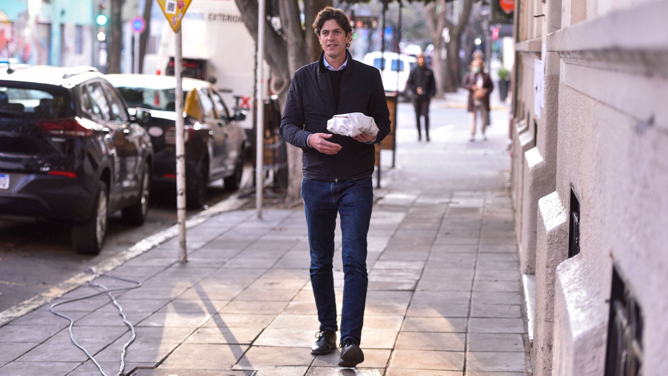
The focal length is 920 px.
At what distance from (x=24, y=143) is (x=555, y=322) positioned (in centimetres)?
651

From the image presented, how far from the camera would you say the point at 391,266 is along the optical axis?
792cm

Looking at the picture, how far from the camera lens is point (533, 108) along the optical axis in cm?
730

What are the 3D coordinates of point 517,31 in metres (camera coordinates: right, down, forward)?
(2.29, -1.95, 11.47)

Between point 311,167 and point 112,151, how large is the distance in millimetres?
4650

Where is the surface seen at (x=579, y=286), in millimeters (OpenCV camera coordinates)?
(676, 270, 2527)

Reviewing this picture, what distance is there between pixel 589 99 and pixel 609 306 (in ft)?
2.57

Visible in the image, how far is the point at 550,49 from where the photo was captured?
3.97 m

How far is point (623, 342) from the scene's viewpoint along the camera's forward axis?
1998 millimetres

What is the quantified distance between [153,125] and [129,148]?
2111mm

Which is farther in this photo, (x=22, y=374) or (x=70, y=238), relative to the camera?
(x=70, y=238)

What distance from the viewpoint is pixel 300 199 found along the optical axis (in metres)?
12.0

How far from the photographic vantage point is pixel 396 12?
73500 millimetres

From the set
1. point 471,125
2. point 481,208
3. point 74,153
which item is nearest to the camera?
point 74,153

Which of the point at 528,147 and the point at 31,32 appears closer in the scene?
the point at 528,147

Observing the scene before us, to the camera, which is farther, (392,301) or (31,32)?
(31,32)

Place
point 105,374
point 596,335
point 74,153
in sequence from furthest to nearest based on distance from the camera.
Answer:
point 74,153, point 105,374, point 596,335

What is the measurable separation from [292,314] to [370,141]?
1.83 meters

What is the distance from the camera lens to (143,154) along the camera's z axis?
417 inches

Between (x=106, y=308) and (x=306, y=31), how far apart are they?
221 inches

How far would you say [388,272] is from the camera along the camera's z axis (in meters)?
7.70

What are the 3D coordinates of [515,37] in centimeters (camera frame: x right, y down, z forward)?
(239, -198, 1207)

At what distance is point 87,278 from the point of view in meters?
7.73
